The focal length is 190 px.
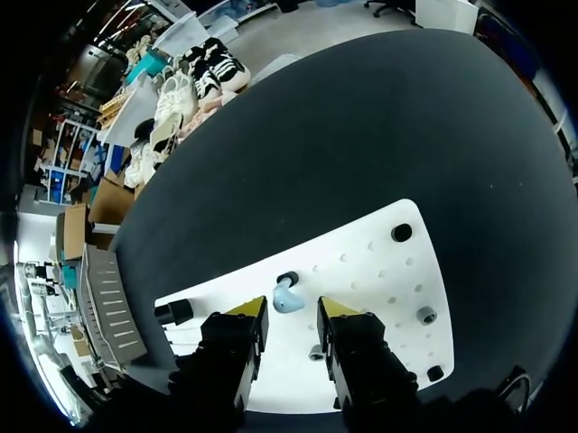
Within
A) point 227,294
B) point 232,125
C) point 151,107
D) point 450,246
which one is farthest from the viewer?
point 151,107

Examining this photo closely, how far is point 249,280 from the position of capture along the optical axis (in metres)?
0.143

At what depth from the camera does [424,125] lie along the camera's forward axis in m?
0.112

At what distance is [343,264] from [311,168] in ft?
0.247

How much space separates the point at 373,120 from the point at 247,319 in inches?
6.38

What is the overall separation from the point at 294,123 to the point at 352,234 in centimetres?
10.6

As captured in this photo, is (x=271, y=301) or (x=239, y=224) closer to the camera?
(x=271, y=301)

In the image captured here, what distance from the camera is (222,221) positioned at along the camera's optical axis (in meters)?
0.164

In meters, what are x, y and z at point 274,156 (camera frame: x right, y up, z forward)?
(-0.016, 0.059, 0.152)

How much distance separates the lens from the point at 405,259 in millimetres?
107

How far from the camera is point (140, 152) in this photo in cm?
58.4

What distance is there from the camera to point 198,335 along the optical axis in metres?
0.160

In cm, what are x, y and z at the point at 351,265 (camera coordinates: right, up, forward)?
(3.8, -2.6, 11.9)

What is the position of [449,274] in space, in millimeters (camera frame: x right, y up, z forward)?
(113, -35, 100)

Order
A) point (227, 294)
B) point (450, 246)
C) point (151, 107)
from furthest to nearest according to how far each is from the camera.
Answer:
point (151, 107), point (227, 294), point (450, 246)

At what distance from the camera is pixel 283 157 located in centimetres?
14.9

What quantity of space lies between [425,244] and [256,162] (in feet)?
0.481

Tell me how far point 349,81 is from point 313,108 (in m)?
0.048

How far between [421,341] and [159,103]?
3.093 feet

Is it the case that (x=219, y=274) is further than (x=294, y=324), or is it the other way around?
(x=219, y=274)

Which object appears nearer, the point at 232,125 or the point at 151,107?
the point at 232,125

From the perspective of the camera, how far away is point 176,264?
0.604 ft

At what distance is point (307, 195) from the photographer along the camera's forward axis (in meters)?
0.140
